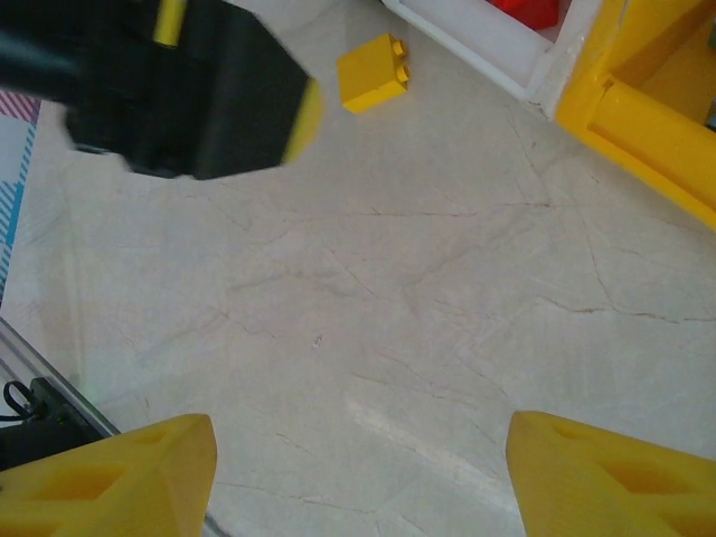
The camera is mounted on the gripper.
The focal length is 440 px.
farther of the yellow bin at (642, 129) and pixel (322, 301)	pixel (322, 301)
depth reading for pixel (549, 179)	0.215 meters
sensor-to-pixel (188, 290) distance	0.365 meters
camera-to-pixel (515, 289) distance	0.221 meters
